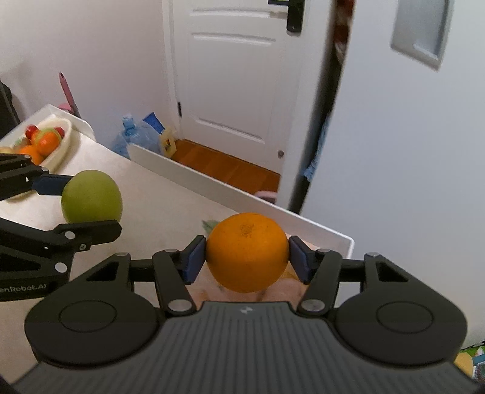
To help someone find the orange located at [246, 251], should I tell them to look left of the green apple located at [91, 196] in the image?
No
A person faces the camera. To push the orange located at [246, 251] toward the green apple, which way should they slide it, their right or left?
Right
